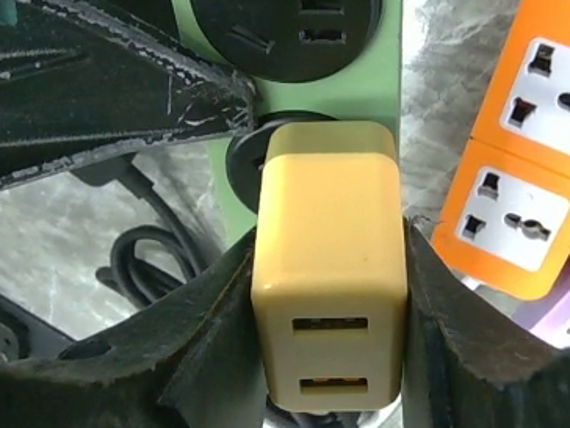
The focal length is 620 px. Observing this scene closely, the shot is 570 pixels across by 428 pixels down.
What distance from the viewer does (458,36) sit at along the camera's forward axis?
0.737 ft

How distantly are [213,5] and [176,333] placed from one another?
0.06 meters

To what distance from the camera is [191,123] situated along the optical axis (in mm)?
133

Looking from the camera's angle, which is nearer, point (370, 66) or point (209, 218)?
point (370, 66)

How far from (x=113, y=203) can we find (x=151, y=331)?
11.60 inches

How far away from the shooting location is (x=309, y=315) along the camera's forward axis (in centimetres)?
10.5

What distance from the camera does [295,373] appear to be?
0.12 meters

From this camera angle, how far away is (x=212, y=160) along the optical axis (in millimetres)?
147

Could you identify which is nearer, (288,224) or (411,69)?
(288,224)

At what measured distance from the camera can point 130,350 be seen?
79mm

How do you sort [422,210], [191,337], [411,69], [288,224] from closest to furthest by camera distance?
[191,337]
[288,224]
[411,69]
[422,210]

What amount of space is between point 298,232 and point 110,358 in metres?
0.04

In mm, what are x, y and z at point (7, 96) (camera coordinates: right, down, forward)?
(-55, -24, 127)

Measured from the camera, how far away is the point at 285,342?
0.359 feet

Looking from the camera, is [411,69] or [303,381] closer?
[303,381]

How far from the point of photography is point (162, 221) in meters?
0.36

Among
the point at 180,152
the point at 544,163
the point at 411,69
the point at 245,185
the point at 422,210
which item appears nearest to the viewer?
the point at 245,185

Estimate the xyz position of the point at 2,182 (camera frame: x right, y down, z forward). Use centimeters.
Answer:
(-5.8, -0.7, 13.5)

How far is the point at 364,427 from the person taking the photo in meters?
0.35

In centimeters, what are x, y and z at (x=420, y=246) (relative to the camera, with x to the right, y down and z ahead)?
(2.7, 0.7, 12.3)

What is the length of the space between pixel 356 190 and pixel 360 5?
0.04 metres

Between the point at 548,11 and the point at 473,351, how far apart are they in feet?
0.47

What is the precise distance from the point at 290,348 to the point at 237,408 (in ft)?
0.05
